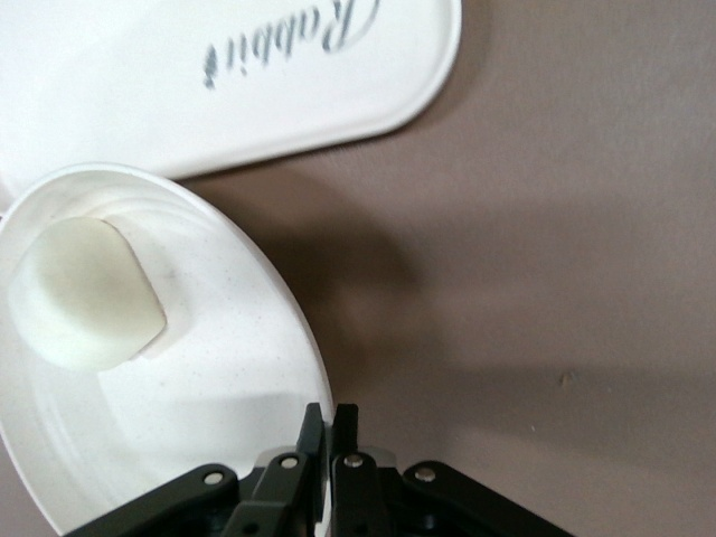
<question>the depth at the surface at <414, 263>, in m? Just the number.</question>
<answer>0.172</answer>
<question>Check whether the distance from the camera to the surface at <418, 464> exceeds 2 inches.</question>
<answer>Yes.</answer>
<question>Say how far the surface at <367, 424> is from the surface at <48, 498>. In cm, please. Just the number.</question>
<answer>16.4</answer>
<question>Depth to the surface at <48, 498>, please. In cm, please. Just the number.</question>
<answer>21.2</answer>
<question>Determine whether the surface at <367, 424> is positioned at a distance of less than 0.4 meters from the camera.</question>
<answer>Yes.</answer>
